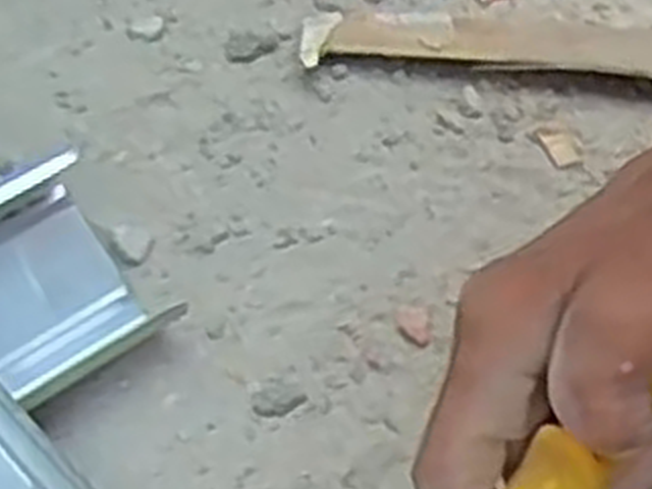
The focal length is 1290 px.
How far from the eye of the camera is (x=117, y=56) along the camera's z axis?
65.0 centimetres

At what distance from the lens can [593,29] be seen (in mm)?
677

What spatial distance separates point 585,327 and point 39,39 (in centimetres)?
42.3

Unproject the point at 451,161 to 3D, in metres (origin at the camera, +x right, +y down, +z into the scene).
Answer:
(0.058, -0.039, 0.610)

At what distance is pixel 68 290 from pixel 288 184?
0.13 m

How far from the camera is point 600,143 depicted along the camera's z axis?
0.63m

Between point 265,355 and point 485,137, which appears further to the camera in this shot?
point 485,137

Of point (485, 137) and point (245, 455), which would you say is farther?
point (485, 137)

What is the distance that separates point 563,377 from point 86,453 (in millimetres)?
224

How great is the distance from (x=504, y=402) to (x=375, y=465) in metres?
0.16

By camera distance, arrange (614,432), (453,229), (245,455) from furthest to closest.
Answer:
(453,229) > (245,455) > (614,432)

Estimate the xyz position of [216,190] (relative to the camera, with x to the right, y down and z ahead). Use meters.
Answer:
(-0.050, -0.025, 0.583)

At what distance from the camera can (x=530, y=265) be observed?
327 millimetres

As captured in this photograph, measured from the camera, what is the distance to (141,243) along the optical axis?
551mm

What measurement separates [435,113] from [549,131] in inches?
2.17

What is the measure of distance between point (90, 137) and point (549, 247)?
1.060 ft

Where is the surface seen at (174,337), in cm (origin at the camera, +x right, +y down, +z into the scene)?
(-6.1, 3.8, 51.8)

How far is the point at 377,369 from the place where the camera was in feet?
1.69

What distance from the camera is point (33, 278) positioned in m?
0.50

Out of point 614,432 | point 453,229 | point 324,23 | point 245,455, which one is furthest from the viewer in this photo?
point 324,23

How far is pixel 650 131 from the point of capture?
63.2 cm

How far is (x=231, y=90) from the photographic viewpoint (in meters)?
0.63
